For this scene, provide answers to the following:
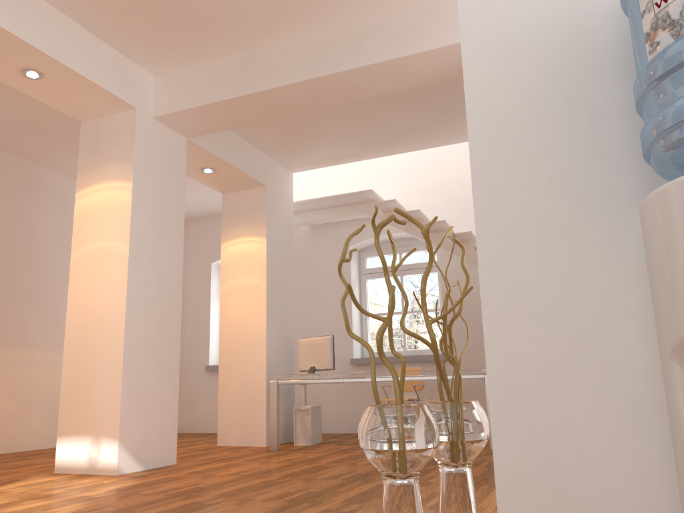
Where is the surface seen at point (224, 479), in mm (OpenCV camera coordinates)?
(-809, 1533, 4064)

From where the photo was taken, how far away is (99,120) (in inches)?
206

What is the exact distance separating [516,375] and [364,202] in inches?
260

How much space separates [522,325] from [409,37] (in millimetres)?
3547

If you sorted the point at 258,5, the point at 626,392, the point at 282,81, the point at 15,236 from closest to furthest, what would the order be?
the point at 626,392 < the point at 258,5 < the point at 282,81 < the point at 15,236

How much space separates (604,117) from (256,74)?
13.0ft

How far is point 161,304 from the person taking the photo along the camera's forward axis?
5116 mm

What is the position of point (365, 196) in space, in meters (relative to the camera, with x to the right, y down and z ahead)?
(0.30, -0.77, 7.66)

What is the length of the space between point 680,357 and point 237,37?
4540 mm

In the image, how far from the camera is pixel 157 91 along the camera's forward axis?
5.31 m

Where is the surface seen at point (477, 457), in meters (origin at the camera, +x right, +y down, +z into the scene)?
(1.14, 1.68, 4.97)

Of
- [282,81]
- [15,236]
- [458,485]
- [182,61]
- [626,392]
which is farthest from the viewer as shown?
[15,236]

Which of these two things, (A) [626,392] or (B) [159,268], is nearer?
(A) [626,392]

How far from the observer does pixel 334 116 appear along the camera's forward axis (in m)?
6.24

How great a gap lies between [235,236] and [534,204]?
6.00 m

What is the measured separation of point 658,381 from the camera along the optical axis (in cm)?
123

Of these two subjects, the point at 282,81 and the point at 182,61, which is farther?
the point at 182,61

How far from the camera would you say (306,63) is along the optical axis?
4.74 metres

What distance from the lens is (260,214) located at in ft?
23.2

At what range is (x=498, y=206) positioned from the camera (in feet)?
4.70

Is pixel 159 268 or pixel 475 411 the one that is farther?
pixel 159 268

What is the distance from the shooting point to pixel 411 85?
15.9ft

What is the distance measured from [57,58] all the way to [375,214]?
3739 mm
